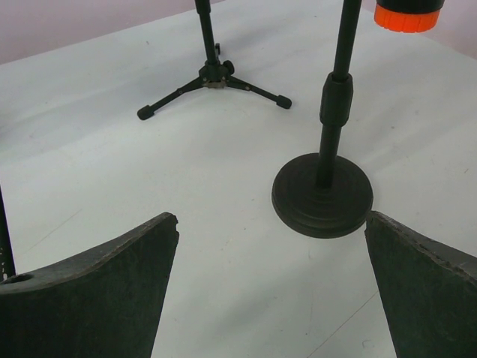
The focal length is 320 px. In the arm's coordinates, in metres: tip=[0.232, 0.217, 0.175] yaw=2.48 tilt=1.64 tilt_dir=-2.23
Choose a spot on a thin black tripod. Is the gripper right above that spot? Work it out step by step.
Thin black tripod: at (214, 78)
Going straight down, the gripper lands at: (276, 334)
Offset right in the image ≈ -0.088 m
Offset up in the image ≈ 0.342 m
Image right, in the arm's axes = (cos(yaw), sin(yaw)) = (cos(2.48), sin(2.48)) = (-0.789, 0.614)
Image up, in the arm's axes = (-sin(yaw), cos(yaw)) = (-0.614, -0.789)
Move = offset right * image right + offset up * image up = -0.088 * (-0.789, 0.614) + 0.342 * (-0.614, -0.789) = (-0.141, -0.324) m
Target = tip + move = (0.232, 0.217) + (-0.141, -0.324) = (0.091, -0.107) m
Distance to move = sqrt((-0.141)^2 + (-0.324)^2) = 0.353 m
Lined up (within 0.02 m)? 0.353 >= 0.02, so no
